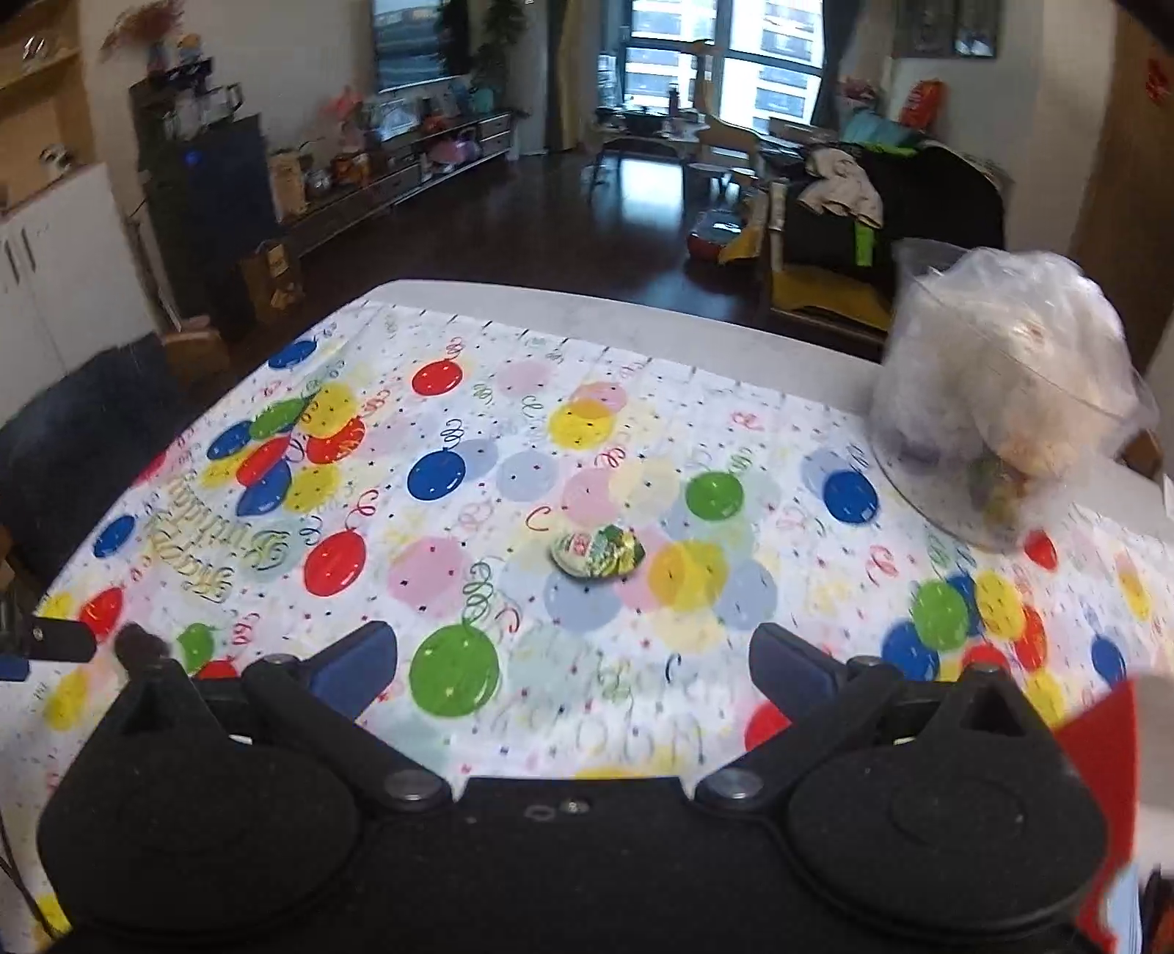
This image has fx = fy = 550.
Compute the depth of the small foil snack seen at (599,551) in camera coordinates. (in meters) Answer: I'd estimate 0.295 meters.
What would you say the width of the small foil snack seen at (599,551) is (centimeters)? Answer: Roughly 2.9 centimeters.
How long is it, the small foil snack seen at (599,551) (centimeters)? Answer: I make the small foil snack seen at (599,551) about 5.1 centimeters.
